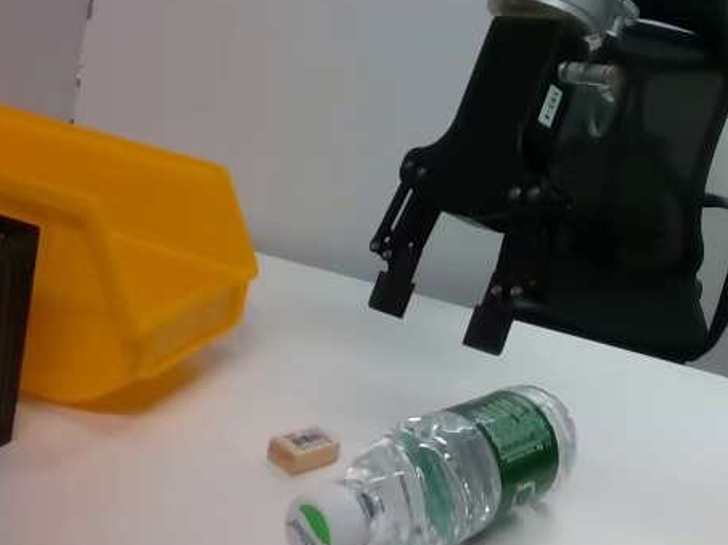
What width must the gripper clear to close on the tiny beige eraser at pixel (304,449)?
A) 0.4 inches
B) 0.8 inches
B
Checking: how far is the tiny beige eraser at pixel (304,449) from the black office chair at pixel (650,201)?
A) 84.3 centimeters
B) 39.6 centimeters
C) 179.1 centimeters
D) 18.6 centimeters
C
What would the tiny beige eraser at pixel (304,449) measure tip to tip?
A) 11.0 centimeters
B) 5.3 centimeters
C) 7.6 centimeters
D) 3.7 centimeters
D
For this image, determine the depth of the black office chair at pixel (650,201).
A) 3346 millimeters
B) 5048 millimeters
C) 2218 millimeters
C
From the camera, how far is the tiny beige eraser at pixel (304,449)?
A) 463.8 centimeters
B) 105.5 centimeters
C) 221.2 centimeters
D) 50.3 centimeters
D
